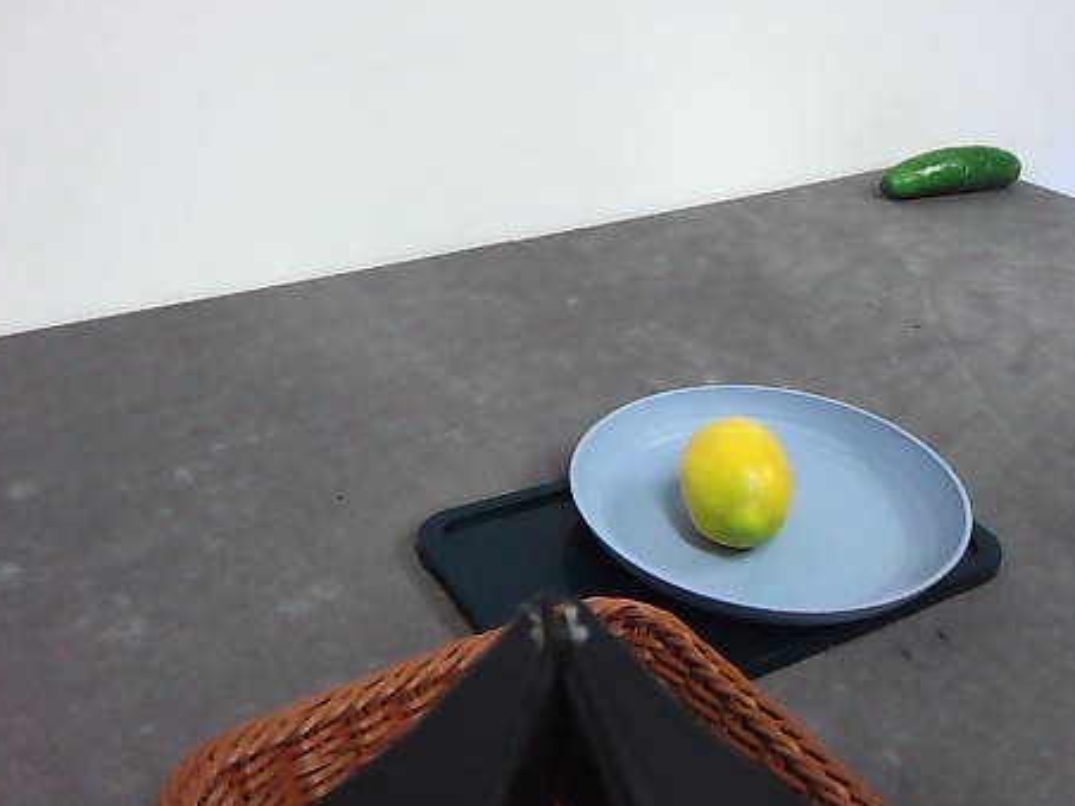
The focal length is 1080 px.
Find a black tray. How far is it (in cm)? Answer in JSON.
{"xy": [500, 550], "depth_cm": 54.4}
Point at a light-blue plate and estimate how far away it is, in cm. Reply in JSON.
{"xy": [876, 531], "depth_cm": 56.5}
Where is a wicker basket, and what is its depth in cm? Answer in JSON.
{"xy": [267, 769], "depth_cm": 35.3}
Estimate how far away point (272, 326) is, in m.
0.76
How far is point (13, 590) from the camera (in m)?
0.51
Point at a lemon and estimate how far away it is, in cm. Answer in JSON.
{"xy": [738, 474], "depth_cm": 51.5}
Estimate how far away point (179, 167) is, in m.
0.74
